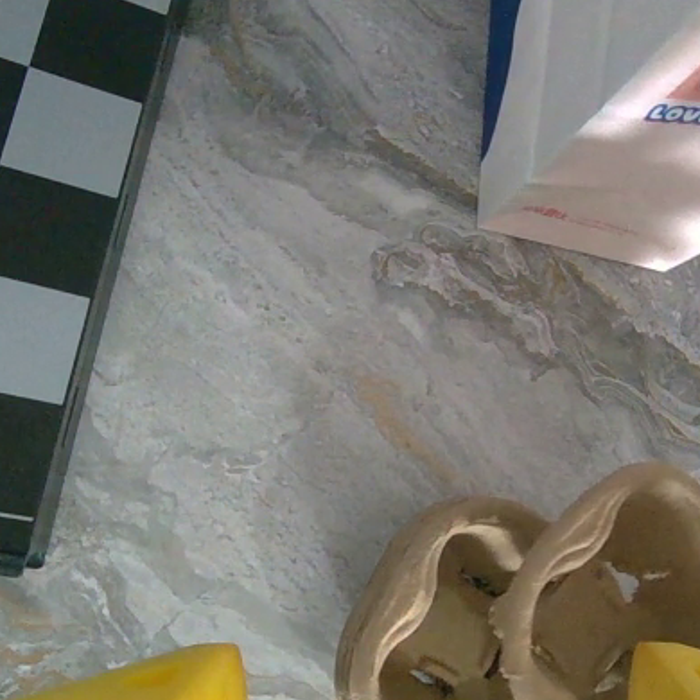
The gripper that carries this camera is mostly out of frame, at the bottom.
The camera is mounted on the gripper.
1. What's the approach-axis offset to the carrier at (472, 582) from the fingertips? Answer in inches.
7in along the approach axis.
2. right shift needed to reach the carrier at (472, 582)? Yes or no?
Yes.
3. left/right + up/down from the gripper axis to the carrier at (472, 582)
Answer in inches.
Go 1in to the right and 5in down.
